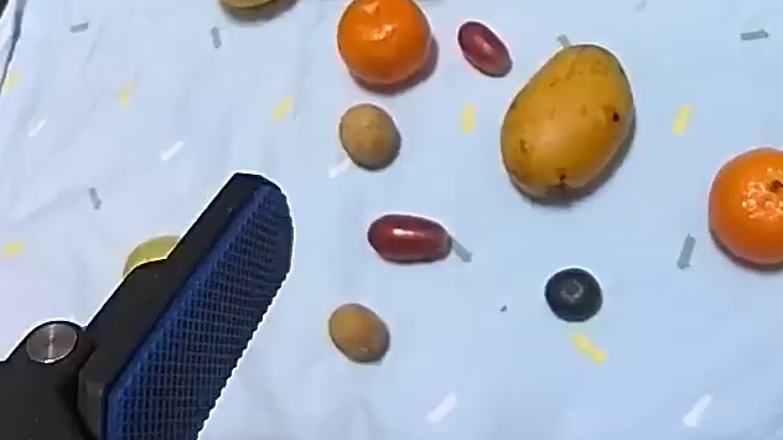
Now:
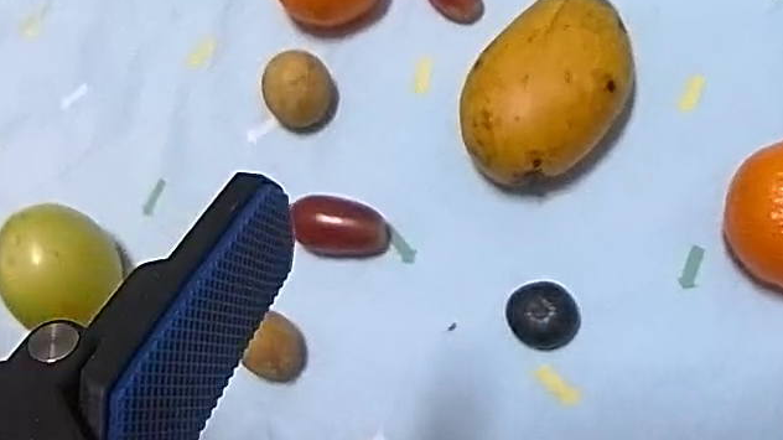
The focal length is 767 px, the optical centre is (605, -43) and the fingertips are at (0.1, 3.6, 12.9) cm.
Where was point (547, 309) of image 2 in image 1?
[577, 288]
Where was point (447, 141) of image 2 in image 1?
[492, 167]
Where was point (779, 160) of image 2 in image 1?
[747, 164]
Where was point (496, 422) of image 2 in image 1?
[542, 379]
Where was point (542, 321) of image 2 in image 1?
[573, 298]
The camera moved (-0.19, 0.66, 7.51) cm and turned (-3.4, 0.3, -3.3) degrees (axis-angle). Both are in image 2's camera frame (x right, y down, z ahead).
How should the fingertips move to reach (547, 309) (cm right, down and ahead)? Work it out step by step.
Same point in image 1: (577, 288)
Lens distortion: large, but it has little effect on this depth
Without the rotation = (577, 288) rotated by (3.4, -0.3, 3.3) degrees = (556, 233)
Disparity in y = 233 - 309 = -76 px
Pixels from centre = 233 - (-43) = 276 px
Depth = (focal length · move down - pixels from centre · move ahead) / disparity = (767 · 0.66 - 276 · 7.51) / (-76) = (506.22 - 2072.76) / (-76) = -1566.54 / (-76) = 20.6 cm
Right of the camera ≈ -1.7 cm
Down from the camera ≈ 10.2 cm
Offset = (right, down, depth) - fingertips = (-1.7, 10.2, 20.6) - (0.1, 3.6, 12.9) = (-1.8, 6.6, 7.7) cm
Would the fingertips close on that exact spot? no
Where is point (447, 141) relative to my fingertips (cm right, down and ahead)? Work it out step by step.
Same point in image 1: (492, 167)
Lens distortion: small
Without the rotation = (492, 167) rotated by (3.4, -0.3, 3.3) degrees = (479, 112)
Disparity in x = 479 - 447 = 32 px
Pixels from centre = 479 - 605 = -126 px
Depth = (focal length · move right - pixels from centre · move ahead) / disparity = (767 · (-0.19) - (-126) · 7.51) / 32 = (-145.73 - (-946.26)) / 32 = 800.53 / 32 = 25.0 cm
Right of the camera ≈ -5.3 cm
Down from the camera ≈ 6.2 cm
Offset = (right, down, depth) - fingertips = (-5.3, 6.2, 25.0) - (0.1, 3.6, 12.9) = (-5.4, 2.6, 12.1) cm
Would the fingertips close on that exact spot? no
